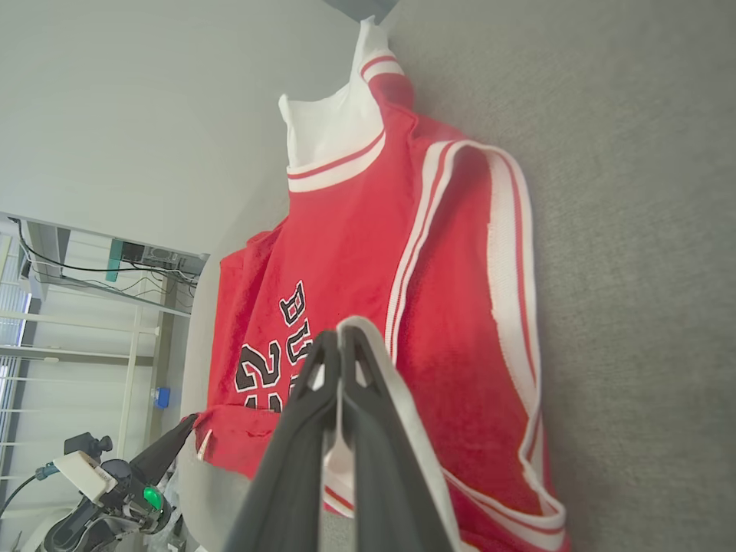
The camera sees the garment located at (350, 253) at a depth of 0.240m.
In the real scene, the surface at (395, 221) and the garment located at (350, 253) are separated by 0.039m, point to point.
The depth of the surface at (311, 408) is 0.075m.
